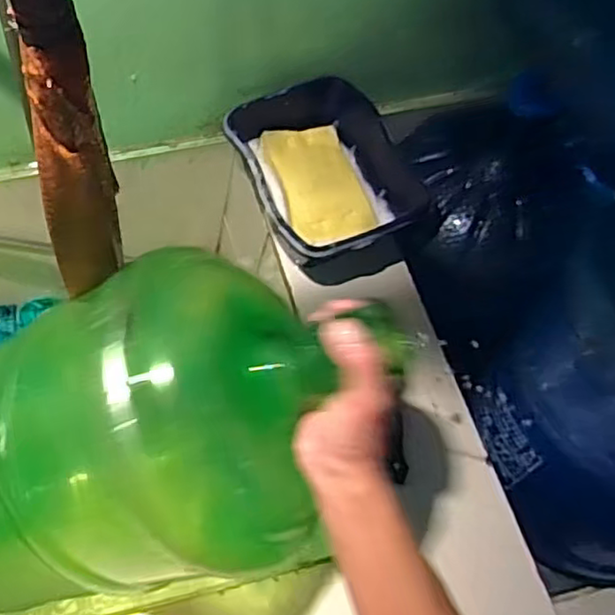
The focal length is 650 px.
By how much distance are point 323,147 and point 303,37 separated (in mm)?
127

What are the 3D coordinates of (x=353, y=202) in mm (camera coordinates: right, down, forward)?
(44, -122, 747)

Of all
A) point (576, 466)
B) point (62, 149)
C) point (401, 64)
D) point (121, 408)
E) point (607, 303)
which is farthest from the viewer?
point (401, 64)

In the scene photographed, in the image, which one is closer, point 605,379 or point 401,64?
point 605,379

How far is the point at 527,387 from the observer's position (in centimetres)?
68.3

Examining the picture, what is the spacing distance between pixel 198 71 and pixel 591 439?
510 mm

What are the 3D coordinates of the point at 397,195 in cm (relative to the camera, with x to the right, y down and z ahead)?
(9.1, -12.8, 74.1)

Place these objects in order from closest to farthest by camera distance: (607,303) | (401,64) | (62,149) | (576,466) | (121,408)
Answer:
(62,149) < (121,408) < (607,303) < (576,466) < (401,64)

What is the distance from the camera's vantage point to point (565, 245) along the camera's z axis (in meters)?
0.717

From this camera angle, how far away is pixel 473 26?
2.396ft

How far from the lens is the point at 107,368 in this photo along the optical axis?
0.429m

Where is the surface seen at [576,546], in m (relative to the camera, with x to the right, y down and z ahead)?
(0.260, 0.236, 0.763)

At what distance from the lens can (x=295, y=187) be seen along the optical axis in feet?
2.375

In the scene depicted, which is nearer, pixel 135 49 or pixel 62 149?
pixel 62 149

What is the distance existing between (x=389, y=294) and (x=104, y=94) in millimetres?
383

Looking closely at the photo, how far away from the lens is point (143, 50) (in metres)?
0.624

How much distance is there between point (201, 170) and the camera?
1.008 metres

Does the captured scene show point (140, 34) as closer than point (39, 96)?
No

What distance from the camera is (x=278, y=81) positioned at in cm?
74.8

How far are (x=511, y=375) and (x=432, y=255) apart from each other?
0.152 metres

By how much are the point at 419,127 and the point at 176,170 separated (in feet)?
1.275

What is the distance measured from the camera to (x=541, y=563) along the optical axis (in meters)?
0.807

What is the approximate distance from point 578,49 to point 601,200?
153 mm
